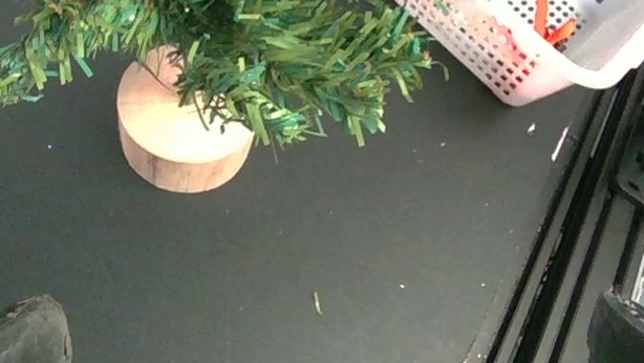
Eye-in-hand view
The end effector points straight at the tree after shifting 0.008 metres to the left and 0.011 metres up.
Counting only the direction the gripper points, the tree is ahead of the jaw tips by 0.131 metres.
